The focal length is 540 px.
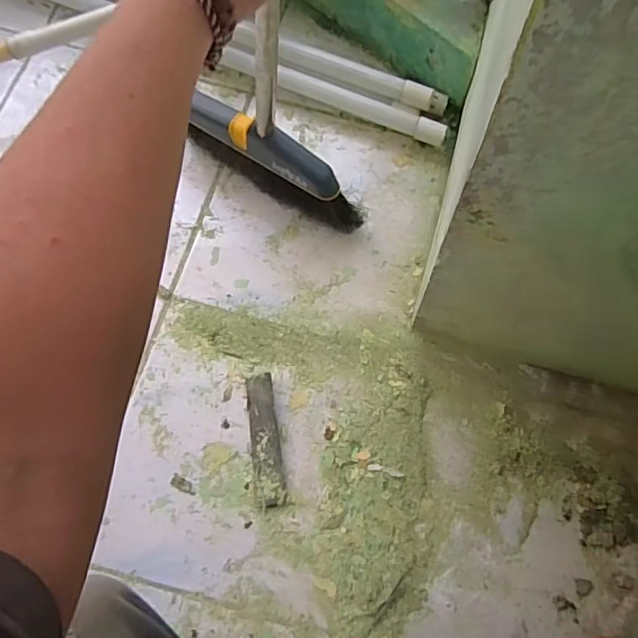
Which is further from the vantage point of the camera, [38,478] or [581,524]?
[581,524]

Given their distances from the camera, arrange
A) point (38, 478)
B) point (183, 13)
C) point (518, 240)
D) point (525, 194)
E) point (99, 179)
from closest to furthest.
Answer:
point (38, 478)
point (99, 179)
point (183, 13)
point (525, 194)
point (518, 240)

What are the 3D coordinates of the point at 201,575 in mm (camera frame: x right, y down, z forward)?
(-121, 271, 579)

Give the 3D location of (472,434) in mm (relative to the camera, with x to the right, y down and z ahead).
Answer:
(179, 132, 598)

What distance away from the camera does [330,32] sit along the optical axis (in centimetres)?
76.3

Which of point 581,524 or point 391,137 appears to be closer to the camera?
point 581,524

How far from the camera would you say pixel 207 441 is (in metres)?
0.613

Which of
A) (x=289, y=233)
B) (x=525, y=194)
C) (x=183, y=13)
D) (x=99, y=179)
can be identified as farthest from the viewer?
(x=289, y=233)

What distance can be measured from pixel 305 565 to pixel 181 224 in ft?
1.400

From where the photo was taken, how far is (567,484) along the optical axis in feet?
1.884

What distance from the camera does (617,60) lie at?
0.195 meters

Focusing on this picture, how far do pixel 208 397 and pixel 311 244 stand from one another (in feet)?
0.720

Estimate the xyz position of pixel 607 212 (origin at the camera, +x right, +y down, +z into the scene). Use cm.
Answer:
(16.5, -6.1, 29.1)

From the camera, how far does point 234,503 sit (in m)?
0.592

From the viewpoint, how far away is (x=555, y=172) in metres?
0.272

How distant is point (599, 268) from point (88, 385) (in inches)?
12.68

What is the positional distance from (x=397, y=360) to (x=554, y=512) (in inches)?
9.60

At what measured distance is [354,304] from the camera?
0.649 meters

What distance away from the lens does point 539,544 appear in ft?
1.851

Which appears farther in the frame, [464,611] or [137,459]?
[137,459]

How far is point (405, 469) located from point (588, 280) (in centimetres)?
30.7

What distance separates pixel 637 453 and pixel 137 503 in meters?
0.564

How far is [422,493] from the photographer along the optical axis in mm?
584
